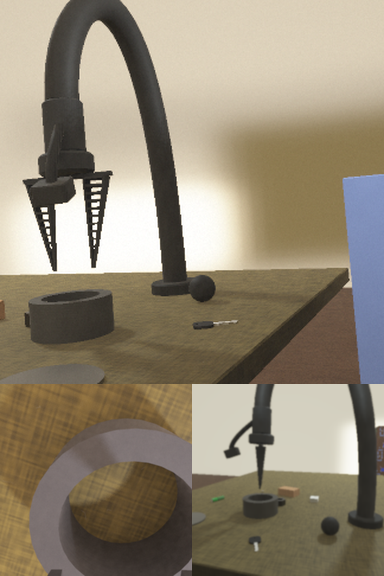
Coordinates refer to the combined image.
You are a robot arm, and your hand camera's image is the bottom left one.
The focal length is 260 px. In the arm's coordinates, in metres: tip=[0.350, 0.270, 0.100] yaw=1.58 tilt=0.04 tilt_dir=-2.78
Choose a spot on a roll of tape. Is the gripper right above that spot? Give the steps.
Roll of tape: at (154, 555)
Going straight down, the gripper lands at: (112, 496)
Offset right in the picture ≈ 0.028 m
Offset up in the picture ≈ -0.032 m
Picture right, in the arm's axes = (cos(yaw), sin(yaw)) = (cos(1.58), sin(1.58)) = (-0.009, 1.000)
Picture up, in the arm's axes = (-sin(yaw), cos(yaw)) = (-1.000, -0.009)
Move = offset right × picture right + offset up × picture up = 0.028 × (-0.009, 1.000) + (-0.032) × (-1.000, -0.009) = (0.032, 0.028) m
Target = tip + move = (0.350, 0.270) + (0.032, 0.028) = (0.382, 0.298) m
Distance to move = √(0.032² + 0.028²) = 0.043 m
Lined up (within 0.02 m)? 0.043 ≥ 0.02, so no
